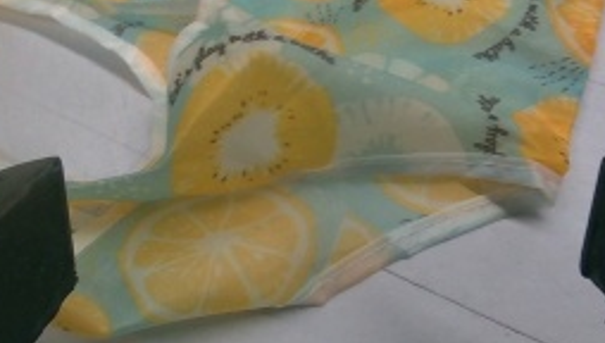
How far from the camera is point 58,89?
0.185 meters

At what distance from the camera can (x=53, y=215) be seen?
81 mm

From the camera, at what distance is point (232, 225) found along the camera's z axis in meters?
0.140

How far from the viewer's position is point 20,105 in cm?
18.2

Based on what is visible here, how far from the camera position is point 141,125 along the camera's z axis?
0.172 m

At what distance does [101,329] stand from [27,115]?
0.096 meters

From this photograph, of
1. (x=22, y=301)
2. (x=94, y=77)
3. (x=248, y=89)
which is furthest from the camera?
(x=94, y=77)

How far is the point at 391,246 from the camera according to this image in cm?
14.3

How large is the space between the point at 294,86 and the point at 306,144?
0.016 metres

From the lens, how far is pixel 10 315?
70 mm

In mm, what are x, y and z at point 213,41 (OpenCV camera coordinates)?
(-24, -35, 136)

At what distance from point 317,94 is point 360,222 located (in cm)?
3.7

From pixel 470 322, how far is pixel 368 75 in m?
0.068

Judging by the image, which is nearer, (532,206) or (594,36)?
(532,206)

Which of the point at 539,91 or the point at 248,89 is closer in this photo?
the point at 248,89

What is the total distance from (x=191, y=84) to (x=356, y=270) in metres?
0.065

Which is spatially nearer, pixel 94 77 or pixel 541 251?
pixel 541 251

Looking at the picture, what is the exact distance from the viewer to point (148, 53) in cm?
18.7

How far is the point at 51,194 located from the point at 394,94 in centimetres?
9.1

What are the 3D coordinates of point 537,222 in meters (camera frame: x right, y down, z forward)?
(0.064, 0.014, 0.146)

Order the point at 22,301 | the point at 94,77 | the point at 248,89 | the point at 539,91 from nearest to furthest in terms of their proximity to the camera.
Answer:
the point at 22,301 < the point at 248,89 < the point at 539,91 < the point at 94,77

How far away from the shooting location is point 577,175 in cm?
15.3

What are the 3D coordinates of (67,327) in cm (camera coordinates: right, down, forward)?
(-5.5, 3.7, 12.1)
